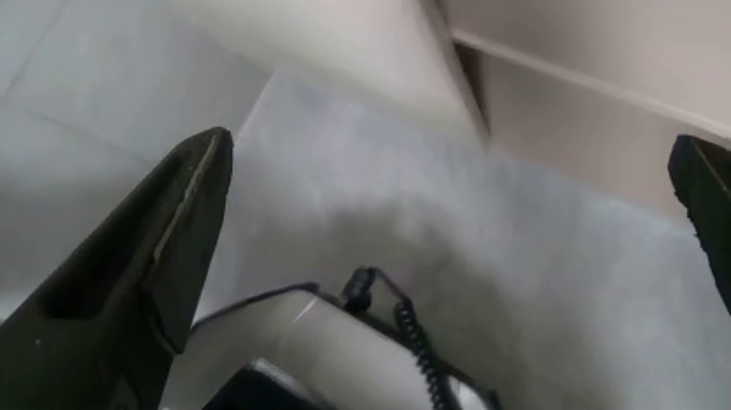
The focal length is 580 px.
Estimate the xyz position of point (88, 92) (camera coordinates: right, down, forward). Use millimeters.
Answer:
(-348, -144, 748)

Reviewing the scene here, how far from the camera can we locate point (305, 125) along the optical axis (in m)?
0.89

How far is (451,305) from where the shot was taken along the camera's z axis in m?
0.78

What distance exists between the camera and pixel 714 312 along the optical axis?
66.0cm

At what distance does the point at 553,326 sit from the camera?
0.73m

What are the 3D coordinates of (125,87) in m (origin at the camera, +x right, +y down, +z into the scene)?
(-0.316, -0.158, 0.781)

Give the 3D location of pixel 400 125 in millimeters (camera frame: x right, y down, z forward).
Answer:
(54, -117, 836)

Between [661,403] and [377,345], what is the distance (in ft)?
1.14

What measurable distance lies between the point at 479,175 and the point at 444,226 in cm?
8.6

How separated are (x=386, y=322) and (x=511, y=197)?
23.8 cm

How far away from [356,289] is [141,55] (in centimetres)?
42.7

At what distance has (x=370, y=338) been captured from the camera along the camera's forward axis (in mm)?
733

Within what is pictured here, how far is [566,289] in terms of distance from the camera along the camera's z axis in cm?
72.4

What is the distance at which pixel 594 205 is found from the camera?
2.363ft

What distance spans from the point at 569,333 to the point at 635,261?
0.400ft

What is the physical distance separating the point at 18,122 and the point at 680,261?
2.682 feet

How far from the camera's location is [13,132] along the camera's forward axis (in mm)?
715

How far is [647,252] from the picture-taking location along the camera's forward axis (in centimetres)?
69.4
